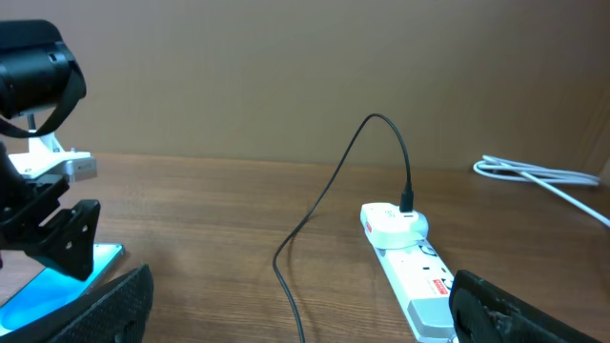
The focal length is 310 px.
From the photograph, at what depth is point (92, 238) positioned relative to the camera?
0.299m

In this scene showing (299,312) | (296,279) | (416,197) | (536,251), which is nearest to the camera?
(299,312)

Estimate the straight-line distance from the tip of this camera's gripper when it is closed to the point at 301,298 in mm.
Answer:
251

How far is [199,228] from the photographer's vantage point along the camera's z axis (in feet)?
1.420

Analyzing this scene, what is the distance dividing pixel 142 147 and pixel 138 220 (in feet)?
0.909

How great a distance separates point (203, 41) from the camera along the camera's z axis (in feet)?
1.853

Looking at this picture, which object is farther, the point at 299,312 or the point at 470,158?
the point at 470,158

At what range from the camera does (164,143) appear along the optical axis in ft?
2.171

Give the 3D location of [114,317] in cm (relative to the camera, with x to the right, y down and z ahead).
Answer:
(-4.7, 3.7, 7.7)

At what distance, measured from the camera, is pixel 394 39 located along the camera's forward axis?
54.2cm

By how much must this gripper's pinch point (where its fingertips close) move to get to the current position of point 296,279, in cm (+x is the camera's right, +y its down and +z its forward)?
(-0.6, 8.9, 25.5)

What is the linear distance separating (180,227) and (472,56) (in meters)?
0.562

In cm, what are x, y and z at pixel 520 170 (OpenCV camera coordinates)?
(42.5, -0.1, 59.6)

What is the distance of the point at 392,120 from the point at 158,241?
0.459 meters

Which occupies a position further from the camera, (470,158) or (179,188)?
(470,158)

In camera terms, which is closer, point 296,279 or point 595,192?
point 296,279

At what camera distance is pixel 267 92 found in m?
0.599

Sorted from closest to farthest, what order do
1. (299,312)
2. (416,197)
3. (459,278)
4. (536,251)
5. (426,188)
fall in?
(459,278), (299,312), (536,251), (416,197), (426,188)

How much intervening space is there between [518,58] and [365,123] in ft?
0.942

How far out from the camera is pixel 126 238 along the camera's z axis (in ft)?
1.336

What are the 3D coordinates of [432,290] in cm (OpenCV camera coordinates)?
(13.0, 11.9, 30.6)

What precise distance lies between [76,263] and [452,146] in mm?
627

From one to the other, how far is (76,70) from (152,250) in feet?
0.736

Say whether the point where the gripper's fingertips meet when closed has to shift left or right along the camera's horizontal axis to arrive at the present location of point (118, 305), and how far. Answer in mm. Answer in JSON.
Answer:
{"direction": "left", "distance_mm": 46}

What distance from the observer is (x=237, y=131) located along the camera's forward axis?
2.094 ft

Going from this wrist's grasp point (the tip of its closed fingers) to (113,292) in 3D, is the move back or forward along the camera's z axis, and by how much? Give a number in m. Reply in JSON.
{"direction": "back", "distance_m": 0.019}

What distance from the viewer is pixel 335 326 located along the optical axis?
296mm
